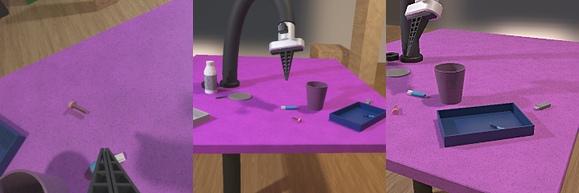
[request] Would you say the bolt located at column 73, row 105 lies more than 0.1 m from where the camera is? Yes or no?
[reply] yes
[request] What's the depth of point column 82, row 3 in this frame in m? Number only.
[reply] 1.52
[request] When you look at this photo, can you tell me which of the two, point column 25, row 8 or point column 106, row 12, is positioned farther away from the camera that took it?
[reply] point column 25, row 8
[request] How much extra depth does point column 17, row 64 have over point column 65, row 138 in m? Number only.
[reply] 1.10
